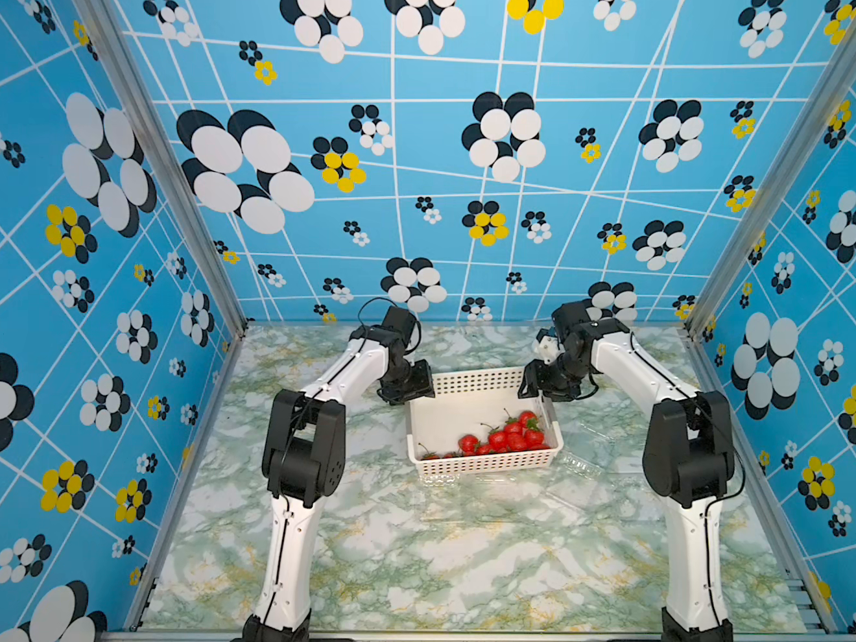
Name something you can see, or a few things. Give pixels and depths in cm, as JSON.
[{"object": "white perforated plastic basket", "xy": [474, 421], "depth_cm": 104.6}, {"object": "red strawberry cluster", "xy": [512, 438], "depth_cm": 97.5}, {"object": "red strawberry", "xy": [468, 443], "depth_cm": 97.5}, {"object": "red strawberry", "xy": [534, 439], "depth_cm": 98.5}]
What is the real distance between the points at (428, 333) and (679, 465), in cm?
72.7
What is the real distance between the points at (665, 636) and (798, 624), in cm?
31.0
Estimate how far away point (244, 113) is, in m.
0.868
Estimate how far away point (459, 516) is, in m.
0.911
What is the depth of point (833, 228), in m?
0.835
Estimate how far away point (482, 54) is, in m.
0.809
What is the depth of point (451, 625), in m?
0.793
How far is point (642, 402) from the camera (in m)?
0.656
